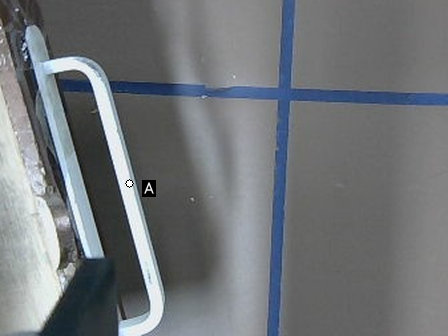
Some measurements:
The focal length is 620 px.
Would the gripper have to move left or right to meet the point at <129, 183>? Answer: left
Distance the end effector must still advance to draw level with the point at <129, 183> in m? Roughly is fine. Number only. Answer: 0.23
